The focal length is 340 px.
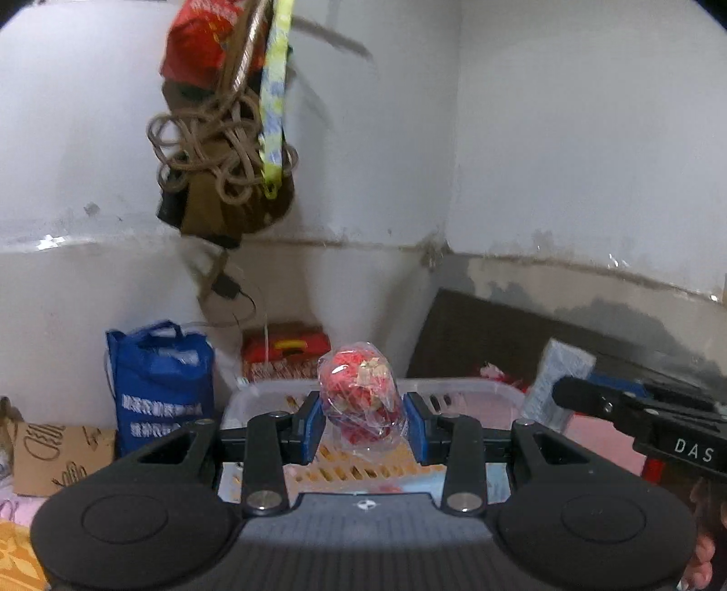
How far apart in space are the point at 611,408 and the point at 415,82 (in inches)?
50.60

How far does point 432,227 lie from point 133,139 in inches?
41.33

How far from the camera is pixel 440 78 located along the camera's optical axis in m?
1.08

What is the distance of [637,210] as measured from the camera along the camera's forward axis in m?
0.71

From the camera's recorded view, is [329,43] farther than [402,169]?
No

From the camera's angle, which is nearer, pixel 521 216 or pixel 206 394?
pixel 206 394

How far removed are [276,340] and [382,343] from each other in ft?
1.42

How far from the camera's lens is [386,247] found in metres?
1.14

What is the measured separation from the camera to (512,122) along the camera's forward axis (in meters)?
1.00

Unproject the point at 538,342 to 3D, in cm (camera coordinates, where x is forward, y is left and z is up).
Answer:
(96.2, -55.2, -6.3)

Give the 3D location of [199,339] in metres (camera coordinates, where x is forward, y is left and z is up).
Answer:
(0.762, 0.397, -0.043)

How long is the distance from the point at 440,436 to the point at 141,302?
813 millimetres

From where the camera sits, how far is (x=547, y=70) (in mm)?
838

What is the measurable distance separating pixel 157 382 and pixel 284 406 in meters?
0.49

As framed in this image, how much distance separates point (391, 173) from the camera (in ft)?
3.50

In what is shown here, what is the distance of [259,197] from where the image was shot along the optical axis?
0.58 meters

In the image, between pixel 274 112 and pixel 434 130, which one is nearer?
pixel 274 112

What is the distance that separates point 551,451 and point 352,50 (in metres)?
1.19

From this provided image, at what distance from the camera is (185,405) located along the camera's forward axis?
66.7 cm

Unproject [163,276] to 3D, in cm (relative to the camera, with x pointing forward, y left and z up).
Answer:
(71.5, 48.0, 11.0)

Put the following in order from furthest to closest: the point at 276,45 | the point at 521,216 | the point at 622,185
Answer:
the point at 521,216 > the point at 622,185 > the point at 276,45

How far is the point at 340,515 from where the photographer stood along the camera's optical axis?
0.185 ft

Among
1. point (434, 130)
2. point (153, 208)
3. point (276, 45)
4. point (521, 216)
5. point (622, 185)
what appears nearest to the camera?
point (276, 45)
